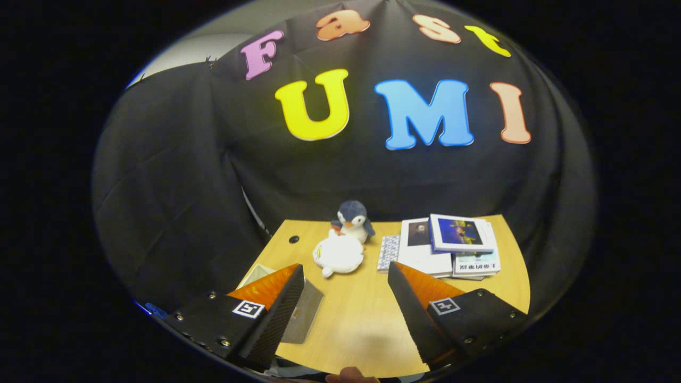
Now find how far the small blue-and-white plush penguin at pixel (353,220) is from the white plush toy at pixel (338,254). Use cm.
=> 13.8
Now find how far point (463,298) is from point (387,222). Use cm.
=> 71.5
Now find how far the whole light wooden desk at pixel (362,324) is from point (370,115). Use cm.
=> 80.3
